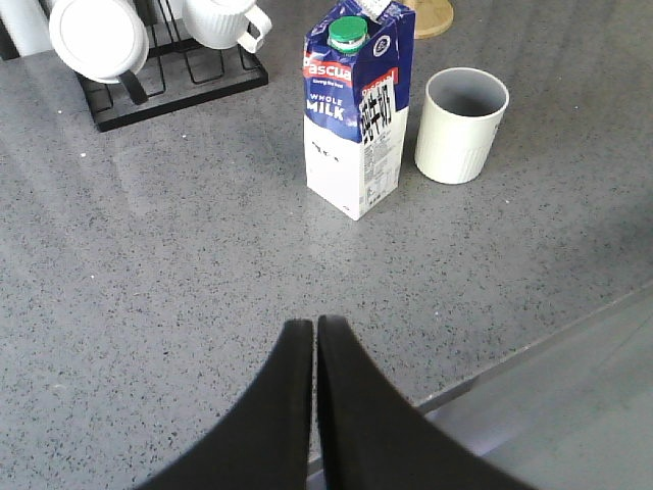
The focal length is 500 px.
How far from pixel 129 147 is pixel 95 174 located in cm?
5.2

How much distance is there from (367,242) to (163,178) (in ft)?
0.805

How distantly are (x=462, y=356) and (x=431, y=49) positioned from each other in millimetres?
456

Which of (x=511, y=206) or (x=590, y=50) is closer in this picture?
(x=511, y=206)

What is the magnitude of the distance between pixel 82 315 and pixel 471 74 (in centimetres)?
45.2

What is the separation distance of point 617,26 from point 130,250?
715 mm

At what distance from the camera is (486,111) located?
0.539 m

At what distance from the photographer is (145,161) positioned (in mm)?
587

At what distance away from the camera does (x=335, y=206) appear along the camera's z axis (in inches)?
21.32

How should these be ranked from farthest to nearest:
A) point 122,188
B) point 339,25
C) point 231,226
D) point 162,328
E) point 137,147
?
point 137,147 → point 122,188 → point 231,226 → point 162,328 → point 339,25

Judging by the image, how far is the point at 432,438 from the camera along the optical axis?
0.069 m

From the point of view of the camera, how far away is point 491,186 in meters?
0.546

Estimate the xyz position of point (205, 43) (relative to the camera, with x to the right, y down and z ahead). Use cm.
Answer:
(-15.1, -22.2, 62.5)

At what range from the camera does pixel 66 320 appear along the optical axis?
0.459 metres

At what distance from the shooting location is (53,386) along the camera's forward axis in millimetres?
421

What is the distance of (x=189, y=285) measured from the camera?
481 mm

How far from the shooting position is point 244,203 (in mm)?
547

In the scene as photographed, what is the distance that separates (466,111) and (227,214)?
28.8 centimetres

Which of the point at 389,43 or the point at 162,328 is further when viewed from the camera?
the point at 162,328

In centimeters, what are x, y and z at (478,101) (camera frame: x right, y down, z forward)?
(16.3, -13.1, 54.4)

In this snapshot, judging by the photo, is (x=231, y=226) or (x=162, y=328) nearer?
(x=162, y=328)

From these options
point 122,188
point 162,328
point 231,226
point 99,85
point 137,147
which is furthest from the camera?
point 99,85

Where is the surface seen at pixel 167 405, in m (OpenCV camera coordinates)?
(-0.130, 0.149, 0.410)
